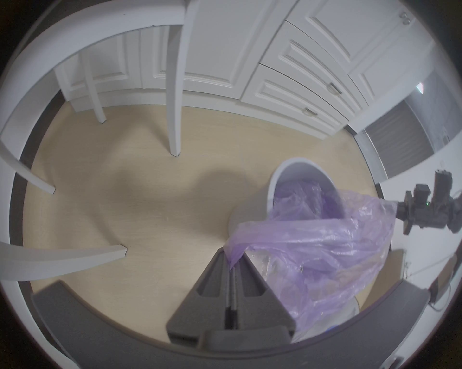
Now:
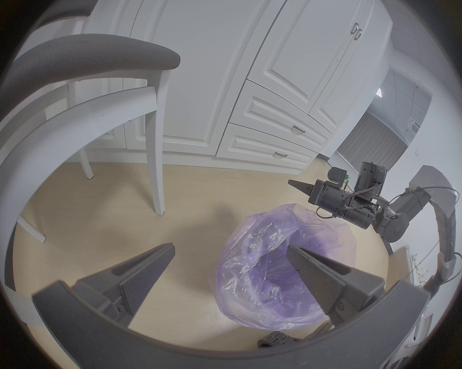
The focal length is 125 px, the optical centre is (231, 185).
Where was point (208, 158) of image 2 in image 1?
[232, 102]
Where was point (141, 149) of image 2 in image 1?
[158, 88]
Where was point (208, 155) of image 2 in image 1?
[232, 98]
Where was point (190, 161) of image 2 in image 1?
[212, 103]
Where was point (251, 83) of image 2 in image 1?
[290, 26]
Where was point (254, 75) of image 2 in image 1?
[294, 18]
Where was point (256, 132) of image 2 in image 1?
[288, 80]
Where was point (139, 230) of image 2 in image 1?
[152, 170]
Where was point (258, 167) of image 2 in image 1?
[284, 121]
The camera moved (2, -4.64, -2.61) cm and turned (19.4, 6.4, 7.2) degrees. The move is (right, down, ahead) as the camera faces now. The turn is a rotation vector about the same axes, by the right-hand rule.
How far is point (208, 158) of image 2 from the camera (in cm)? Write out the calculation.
Match in image 1: (232, 102)
Lens distortion: too large to triangulate
Depth by eye ≈ 61.1 cm
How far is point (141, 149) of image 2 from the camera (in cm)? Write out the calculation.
Match in image 1: (158, 88)
Lens distortion: too large to triangulate
Depth by eye ≈ 44.2 cm
